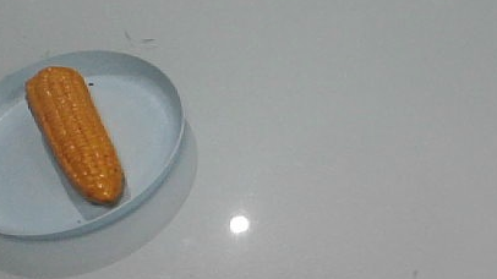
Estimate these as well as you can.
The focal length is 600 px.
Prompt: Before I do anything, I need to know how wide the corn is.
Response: around 0.041m

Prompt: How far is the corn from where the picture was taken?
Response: around 0.439m

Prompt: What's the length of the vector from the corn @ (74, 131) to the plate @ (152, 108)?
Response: around 0.079m

